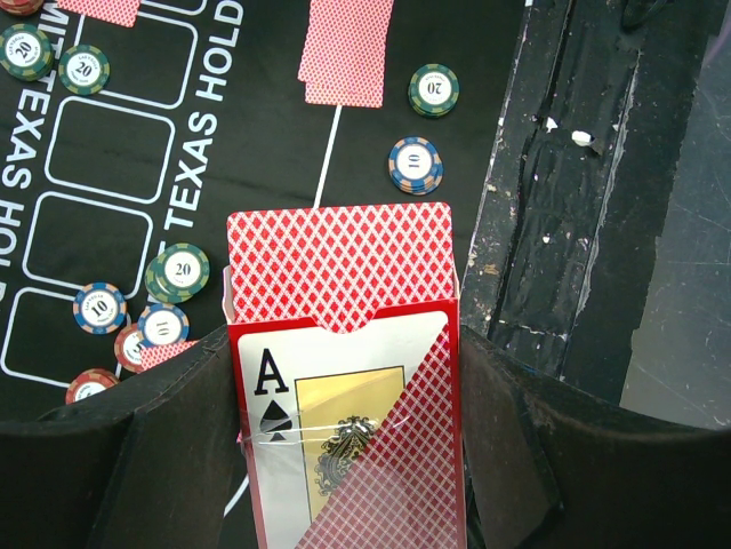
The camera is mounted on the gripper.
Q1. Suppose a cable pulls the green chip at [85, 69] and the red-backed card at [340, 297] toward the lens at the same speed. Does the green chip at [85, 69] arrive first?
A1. no

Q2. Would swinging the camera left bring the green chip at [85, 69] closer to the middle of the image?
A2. yes

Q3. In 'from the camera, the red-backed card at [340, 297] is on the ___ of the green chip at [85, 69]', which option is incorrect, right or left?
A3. left

